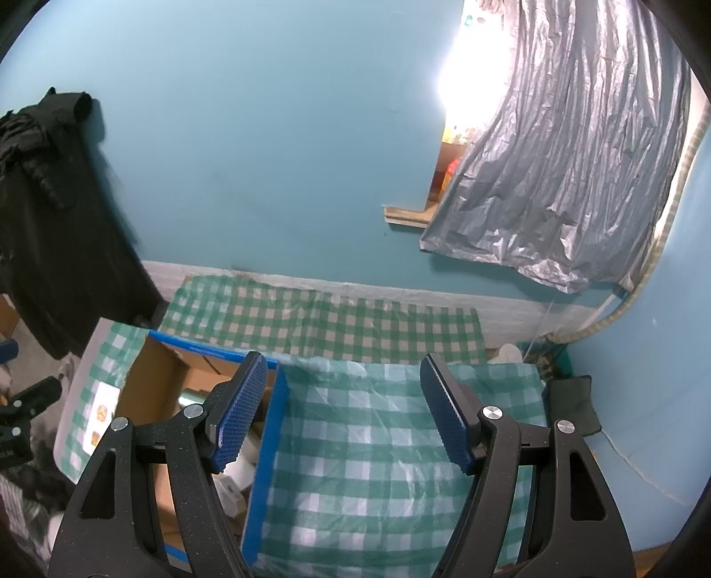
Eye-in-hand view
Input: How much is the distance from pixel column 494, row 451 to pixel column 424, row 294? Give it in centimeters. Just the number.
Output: 90.4
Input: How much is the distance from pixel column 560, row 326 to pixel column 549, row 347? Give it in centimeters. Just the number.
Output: 16.0
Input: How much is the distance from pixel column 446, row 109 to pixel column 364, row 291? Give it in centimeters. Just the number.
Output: 64.3
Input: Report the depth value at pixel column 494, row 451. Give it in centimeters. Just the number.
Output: 5.9
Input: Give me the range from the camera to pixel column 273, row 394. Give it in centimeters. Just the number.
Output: 31.8
